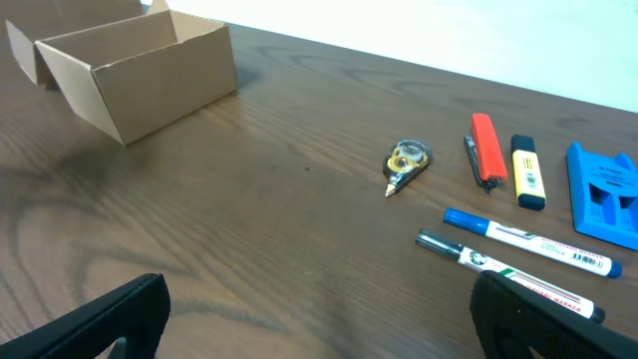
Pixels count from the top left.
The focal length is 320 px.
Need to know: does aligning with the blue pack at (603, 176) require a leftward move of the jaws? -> No.
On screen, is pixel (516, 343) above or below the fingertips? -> Below.
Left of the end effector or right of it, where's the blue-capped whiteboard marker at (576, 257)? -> Right.
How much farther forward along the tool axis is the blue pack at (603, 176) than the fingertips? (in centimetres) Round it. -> 22 cm.
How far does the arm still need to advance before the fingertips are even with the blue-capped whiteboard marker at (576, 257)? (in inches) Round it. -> 6 in.
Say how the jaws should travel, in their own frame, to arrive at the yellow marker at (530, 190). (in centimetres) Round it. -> Right: 22 cm, down: 7 cm and forward: 22 cm.
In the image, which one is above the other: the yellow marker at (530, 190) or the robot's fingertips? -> The yellow marker at (530, 190).
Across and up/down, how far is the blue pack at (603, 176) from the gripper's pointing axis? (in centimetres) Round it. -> Right: 29 cm and down: 6 cm.
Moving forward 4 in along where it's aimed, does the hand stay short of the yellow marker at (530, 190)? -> Yes.
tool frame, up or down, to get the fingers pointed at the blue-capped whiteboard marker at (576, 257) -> Down.
